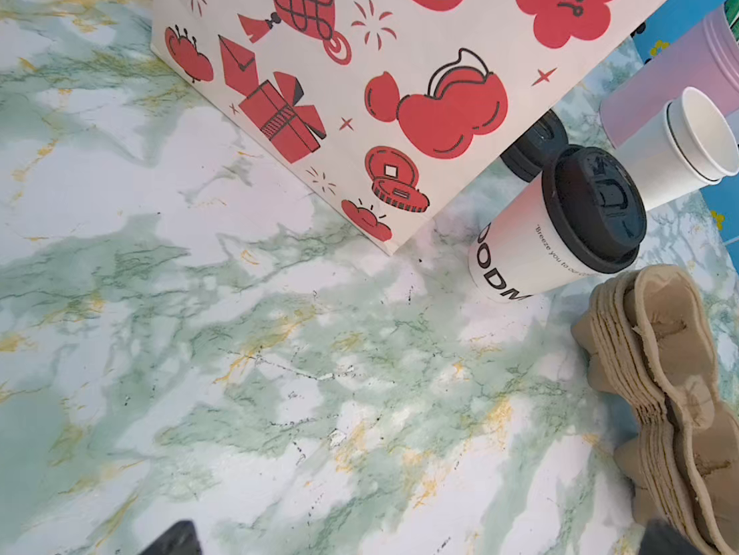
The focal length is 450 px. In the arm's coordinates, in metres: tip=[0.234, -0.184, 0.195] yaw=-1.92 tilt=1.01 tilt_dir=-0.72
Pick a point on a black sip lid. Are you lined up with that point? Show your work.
Black sip lid: pixel (597, 212)
Going straight down, the gripper lands at: (235, 526)
Offset right in the picture ≈ 0.164 m
Offset up in the picture ≈ 0.164 m
Picture right, in the arm's axes = (cos(yaw), sin(yaw)) = (cos(-1.92), sin(-1.92)) = (-0.342, -0.940)
Picture up, in the arm's axes = (-sin(yaw), cos(yaw)) = (0.940, -0.342)
Move = offset right × picture right + offset up × picture up = 0.164 × (-0.342, -0.940) + 0.164 × (0.940, -0.342) = (0.098, -0.210) m
Target = tip + move = (0.234, -0.184) + (0.098, -0.210) = (0.332, -0.394) m
Distance to move = √(0.098² + (-0.210)²) = 0.232 m
Lined up (within 0.02 m)? 0.232 ≥ 0.02, so no
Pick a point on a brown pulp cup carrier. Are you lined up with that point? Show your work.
Brown pulp cup carrier: pixel (690, 463)
Going straight down, the gripper lands at: (235, 526)
Offset right in the picture ≈ 0.289 m
Offset up in the picture ≈ 0.035 m
Picture right, in the arm's axes = (cos(yaw), sin(yaw)) = (cos(-1.92), sin(-1.92)) = (-0.342, -0.940)
Picture up, in the arm's axes = (-sin(yaw), cos(yaw)) = (0.940, -0.342)
Move = offset right × picture right + offset up × picture up = 0.289 × (-0.342, -0.940) + 0.035 × (0.940, -0.342) = (-0.066, -0.284) m
Target = tip + move = (0.234, -0.184) + (-0.066, -0.284) = (0.168, -0.468) m
Distance to move = √((-0.066)² + (-0.284)²) = 0.292 m
Lined up (within 0.02 m)? 0.292 ≥ 0.02, so no
